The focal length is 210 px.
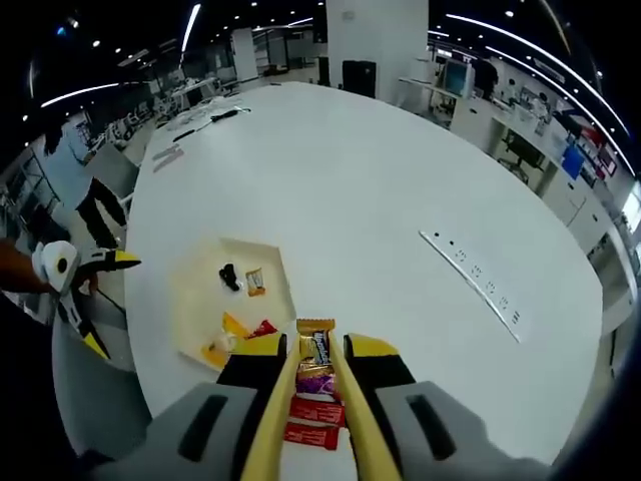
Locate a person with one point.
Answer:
(85, 190)

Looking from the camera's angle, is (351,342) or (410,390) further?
(351,342)

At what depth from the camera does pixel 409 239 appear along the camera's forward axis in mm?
352

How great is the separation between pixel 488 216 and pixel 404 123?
0.515 metres

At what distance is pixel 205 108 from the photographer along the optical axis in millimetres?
1004

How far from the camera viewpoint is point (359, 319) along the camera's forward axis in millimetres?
275

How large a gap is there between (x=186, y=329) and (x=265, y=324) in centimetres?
13.1

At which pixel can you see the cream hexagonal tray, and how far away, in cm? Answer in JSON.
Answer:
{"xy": [200, 291], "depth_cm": 30.0}

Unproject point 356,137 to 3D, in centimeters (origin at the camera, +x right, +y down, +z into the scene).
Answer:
(12.1, -32.6, 59.5)

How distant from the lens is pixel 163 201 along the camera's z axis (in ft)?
1.523

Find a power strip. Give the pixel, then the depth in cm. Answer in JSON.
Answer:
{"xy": [476, 276], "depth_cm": 29.6}

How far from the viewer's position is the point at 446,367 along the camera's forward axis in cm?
21.6

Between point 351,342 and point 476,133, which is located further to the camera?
point 476,133

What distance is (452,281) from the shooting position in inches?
11.70

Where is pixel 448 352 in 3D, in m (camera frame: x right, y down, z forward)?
(0.187, 0.158, 0.229)

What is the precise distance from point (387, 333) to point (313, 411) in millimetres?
142

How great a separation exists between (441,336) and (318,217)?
0.959 feet

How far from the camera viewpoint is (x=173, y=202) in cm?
45.6

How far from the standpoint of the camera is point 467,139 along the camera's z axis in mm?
1525

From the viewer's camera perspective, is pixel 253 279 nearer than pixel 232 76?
Yes
